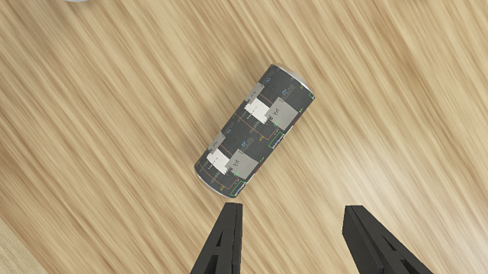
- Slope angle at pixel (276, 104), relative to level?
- 4°
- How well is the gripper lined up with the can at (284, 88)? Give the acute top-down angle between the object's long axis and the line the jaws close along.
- 53°
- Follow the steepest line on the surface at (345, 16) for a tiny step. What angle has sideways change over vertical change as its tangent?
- 90°
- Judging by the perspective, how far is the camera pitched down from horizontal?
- 81°
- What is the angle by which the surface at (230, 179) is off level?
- 17°
